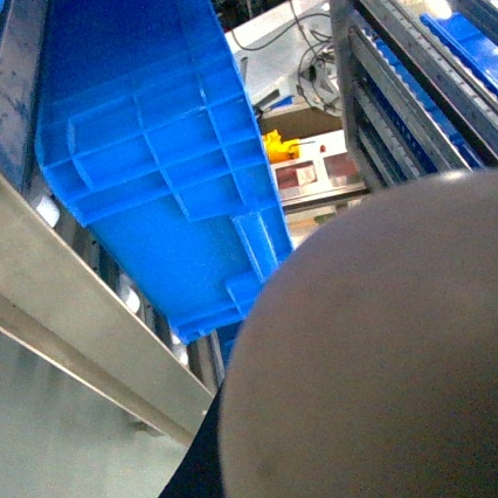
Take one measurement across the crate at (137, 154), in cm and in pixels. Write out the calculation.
Actual size ≈ 15.5 cm
Edge pixels: (51, 186), (252, 112)
Size in the image = √((252 − 51)² + (186 − 112)²) = 214 px
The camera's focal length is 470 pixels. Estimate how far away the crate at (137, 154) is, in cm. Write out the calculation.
Distance from the camera = focal length × actual size / size in the image = 470 × 15.5 / 214 = 34.0 cm
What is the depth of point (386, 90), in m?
1.025
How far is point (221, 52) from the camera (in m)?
0.356
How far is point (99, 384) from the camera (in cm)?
46.1
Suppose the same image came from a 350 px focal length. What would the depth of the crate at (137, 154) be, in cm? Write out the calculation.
Distance from the camera = focal length × actual size / size in the image = 350 × 15.5 / 214 = 25.4 cm
